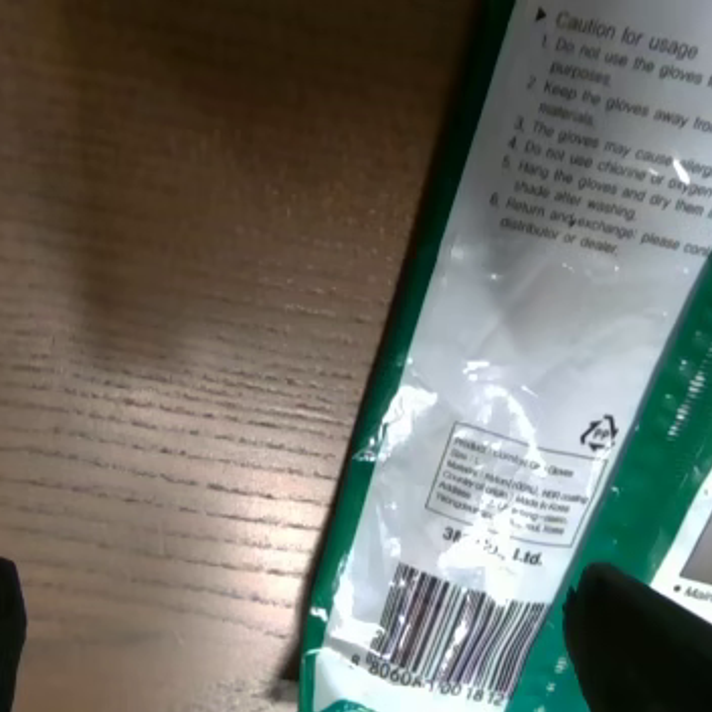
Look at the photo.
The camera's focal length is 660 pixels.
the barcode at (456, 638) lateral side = Right.
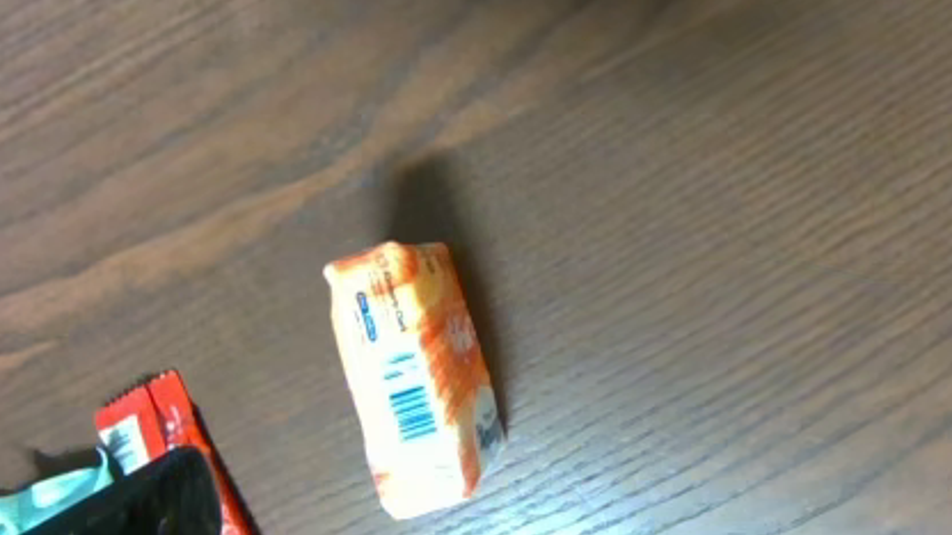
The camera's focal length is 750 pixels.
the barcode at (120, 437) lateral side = Left.
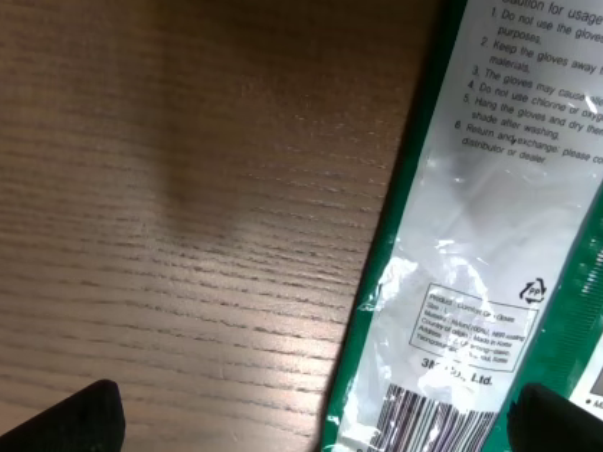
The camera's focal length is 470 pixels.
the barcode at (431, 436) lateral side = Right.
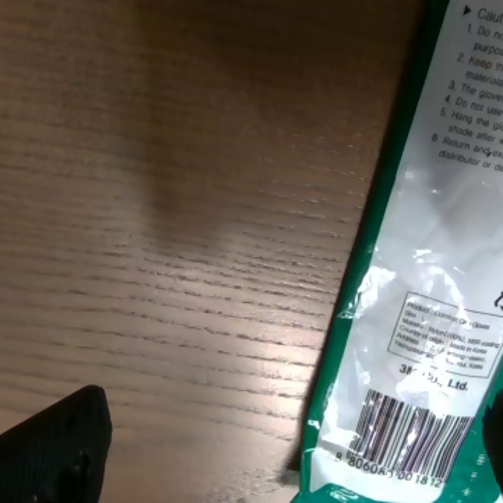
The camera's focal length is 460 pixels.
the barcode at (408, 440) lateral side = Right.
